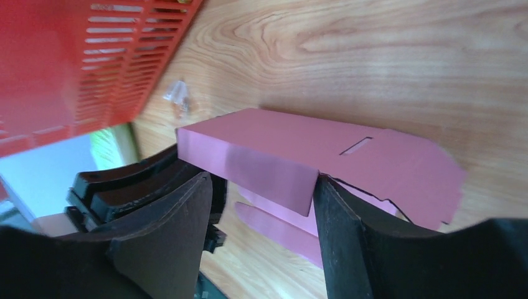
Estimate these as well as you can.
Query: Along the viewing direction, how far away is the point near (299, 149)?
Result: 0.150 m.
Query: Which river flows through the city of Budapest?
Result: The Danube
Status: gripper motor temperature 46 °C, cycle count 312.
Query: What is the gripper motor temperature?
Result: The gripper motor temperature is 46 °C.
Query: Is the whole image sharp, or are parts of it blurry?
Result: Parts are blurry
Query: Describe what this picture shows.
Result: Two dark gripper fingers are at a pink object with a slot in it, above a wood-grain surface with a black object and a red slotted container nearby.
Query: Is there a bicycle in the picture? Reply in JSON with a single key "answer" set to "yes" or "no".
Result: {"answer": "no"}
